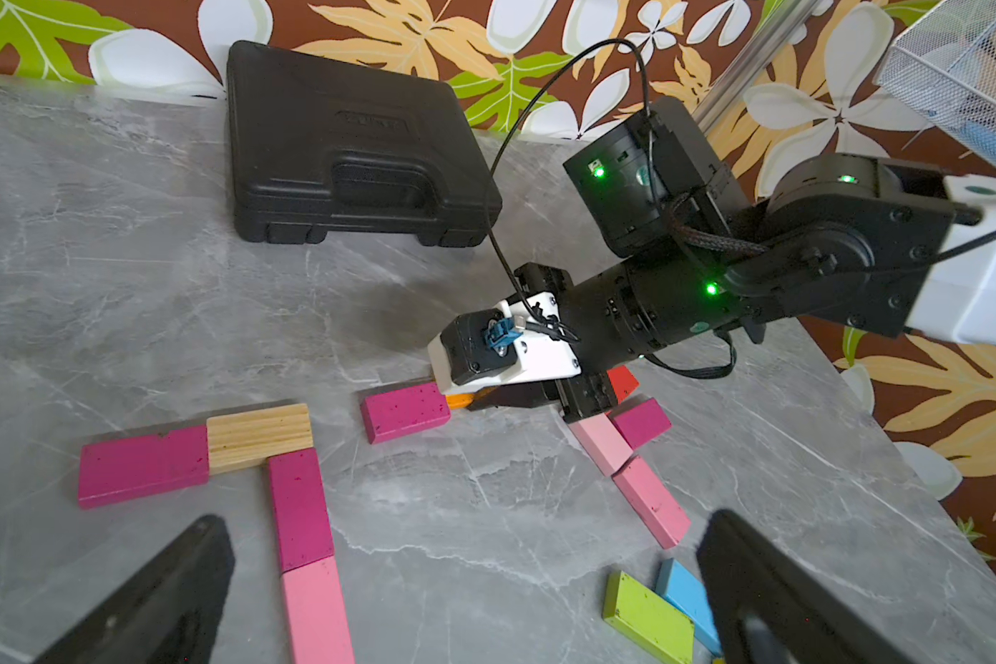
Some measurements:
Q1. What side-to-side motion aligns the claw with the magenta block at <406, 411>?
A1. 4 centimetres left

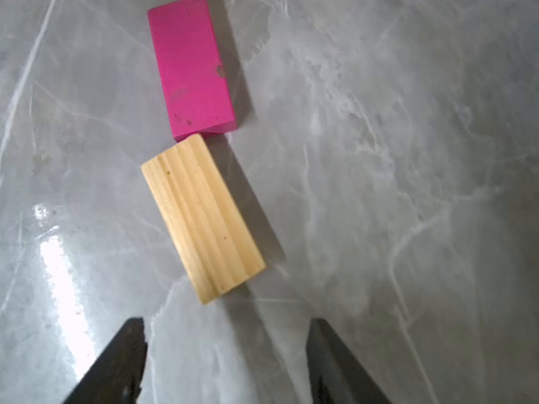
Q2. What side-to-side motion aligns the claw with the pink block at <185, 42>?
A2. 2 centimetres left

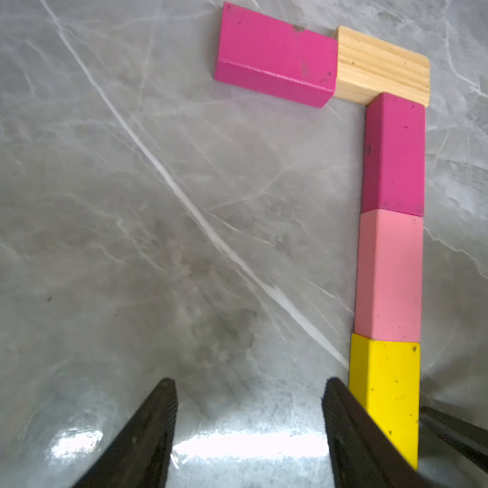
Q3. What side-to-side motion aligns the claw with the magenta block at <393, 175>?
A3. 7 centimetres right

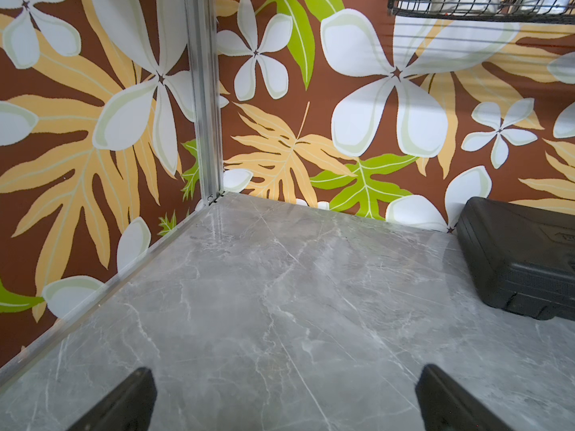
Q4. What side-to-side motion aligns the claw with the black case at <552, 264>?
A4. 29 centimetres right

